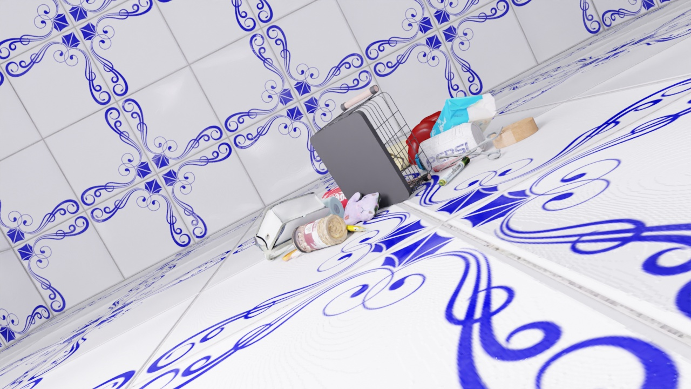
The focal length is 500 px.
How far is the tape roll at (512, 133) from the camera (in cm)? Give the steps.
Edge pixels: (492, 142), (536, 123)
True size: about 10.0 cm
Apparent size = sqrt((536 - 492)^2 + (142 - 123)^2) = 48 px
Distance = focal length * true size / apparent size = 500 * 10.0 / 48 = 104.2 cm
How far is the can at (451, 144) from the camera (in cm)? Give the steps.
Edge pixels: (420, 161), (481, 130)
True size: about 15.5 cm
Apparent size = sqrt((481 - 420)^2 + (161 - 130)^2) = 68 px
Distance = focal length * true size / apparent size = 500 * 15.5 / 68 = 114.0 cm
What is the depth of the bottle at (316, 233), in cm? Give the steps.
Edge pixels: (294, 244), (346, 225)
True size: about 10.8 cm
Apparent size = sqrt((346 - 294)^2 + (244 - 225)^2) = 55 px
Distance = focal length * true size / apparent size = 500 * 10.8 / 55 = 98.2 cm
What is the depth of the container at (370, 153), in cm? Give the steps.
Edge pixels: (341, 104), (400, 202)
True size: about 24.7 cm
Apparent size = sqrt((400 - 341)^2 + (202 - 104)^2) = 114 px
Distance = focal length * true size / apparent size = 500 * 24.7 / 114 = 108.3 cm
